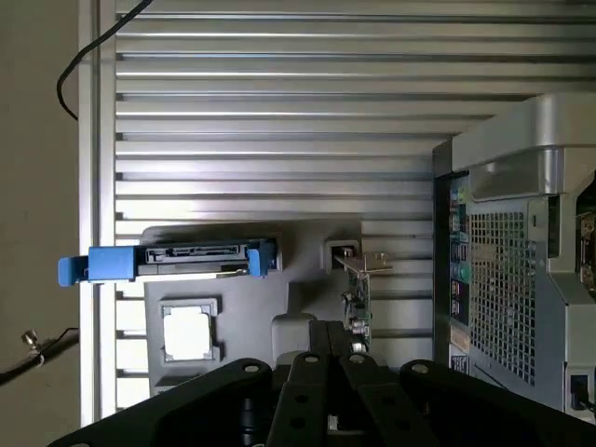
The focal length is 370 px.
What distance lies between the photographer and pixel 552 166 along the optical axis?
0.207m

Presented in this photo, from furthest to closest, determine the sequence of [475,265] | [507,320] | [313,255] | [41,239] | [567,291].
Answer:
[41,239] > [313,255] > [475,265] > [507,320] > [567,291]

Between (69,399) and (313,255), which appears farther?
(69,399)

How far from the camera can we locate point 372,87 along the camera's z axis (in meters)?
0.361

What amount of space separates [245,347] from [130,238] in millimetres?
157

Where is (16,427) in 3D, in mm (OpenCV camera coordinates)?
(-941, 671, 1215)

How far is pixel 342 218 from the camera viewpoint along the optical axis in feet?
1.191

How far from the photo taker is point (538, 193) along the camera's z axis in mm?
214

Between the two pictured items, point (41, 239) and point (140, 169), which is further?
point (41, 239)

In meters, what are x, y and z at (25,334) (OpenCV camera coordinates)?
(-0.402, 0.159, 0.535)

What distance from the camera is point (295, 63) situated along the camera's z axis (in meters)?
0.361

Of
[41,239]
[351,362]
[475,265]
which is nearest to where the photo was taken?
[351,362]

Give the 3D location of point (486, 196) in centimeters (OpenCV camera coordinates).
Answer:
(14.6, -2.4, 28.1)

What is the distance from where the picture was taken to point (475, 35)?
36.2 centimetres

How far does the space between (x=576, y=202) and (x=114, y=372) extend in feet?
1.353

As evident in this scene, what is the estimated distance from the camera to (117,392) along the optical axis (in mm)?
364

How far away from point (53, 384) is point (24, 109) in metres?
0.921

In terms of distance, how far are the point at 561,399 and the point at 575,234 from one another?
95 millimetres

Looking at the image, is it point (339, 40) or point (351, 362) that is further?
point (339, 40)

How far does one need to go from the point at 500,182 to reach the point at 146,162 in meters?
0.314

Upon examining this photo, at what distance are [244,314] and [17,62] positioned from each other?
4.522ft

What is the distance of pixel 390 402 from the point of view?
0.084 metres

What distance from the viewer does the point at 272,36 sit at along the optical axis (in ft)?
1.184
